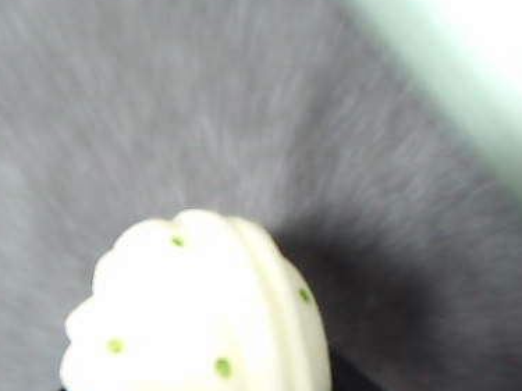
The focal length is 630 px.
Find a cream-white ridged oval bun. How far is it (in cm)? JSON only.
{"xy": [195, 366], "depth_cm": 8.7}
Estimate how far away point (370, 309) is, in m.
0.14
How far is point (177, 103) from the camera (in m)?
0.16
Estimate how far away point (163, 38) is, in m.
0.16
